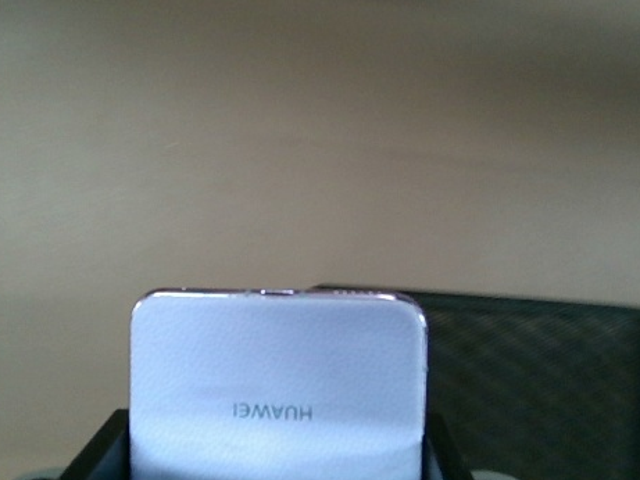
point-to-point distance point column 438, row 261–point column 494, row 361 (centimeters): 7.8
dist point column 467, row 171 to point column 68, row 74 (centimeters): 27.1
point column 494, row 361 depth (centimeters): 36.4
